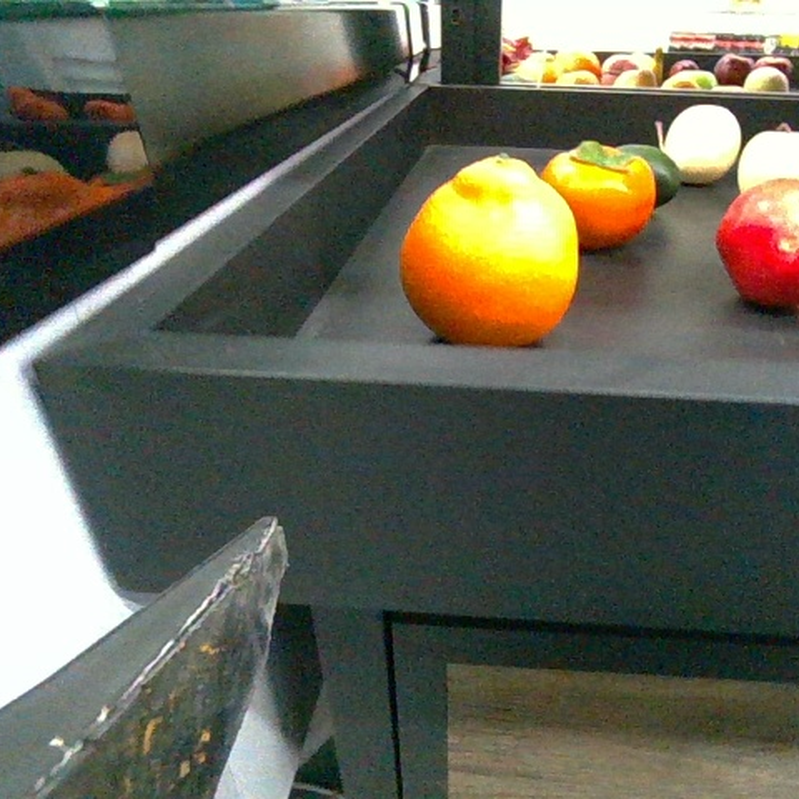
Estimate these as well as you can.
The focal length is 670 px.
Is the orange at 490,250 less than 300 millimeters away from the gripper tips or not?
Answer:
Yes.
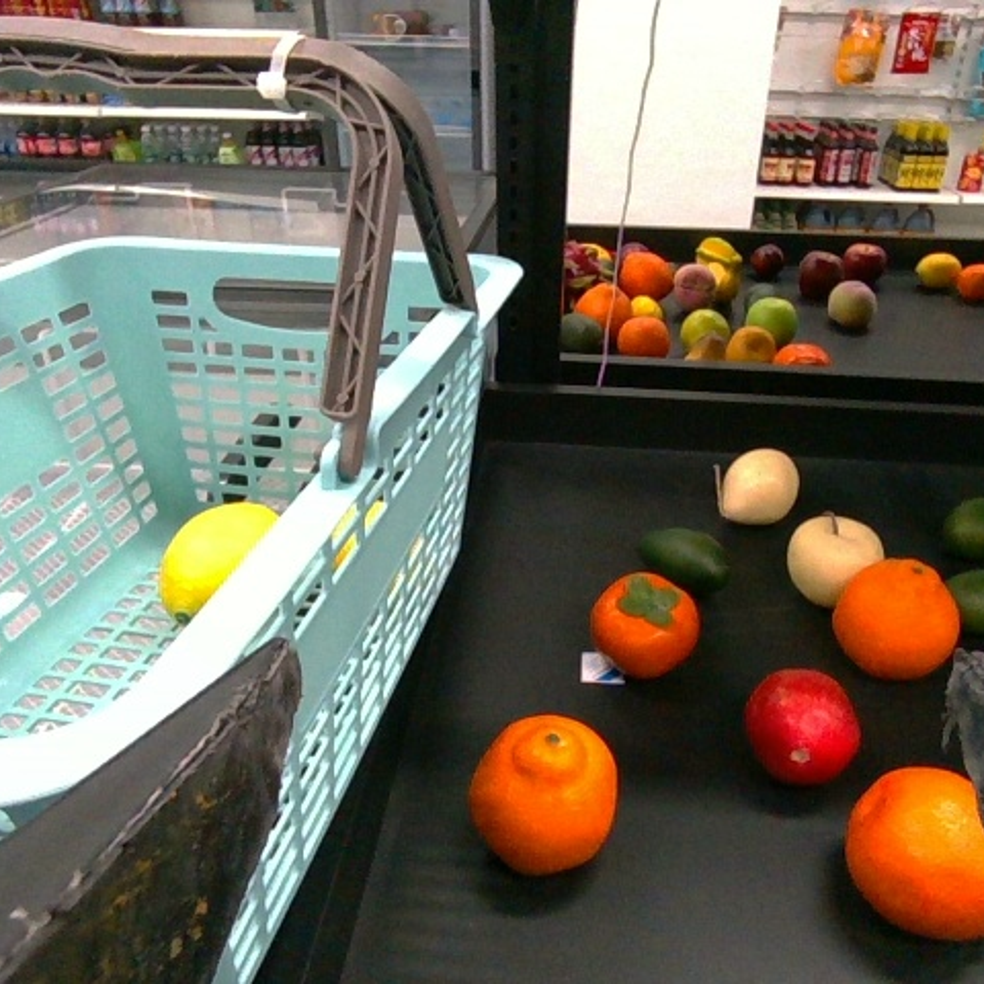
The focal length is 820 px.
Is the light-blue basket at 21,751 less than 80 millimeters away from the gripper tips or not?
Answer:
No.
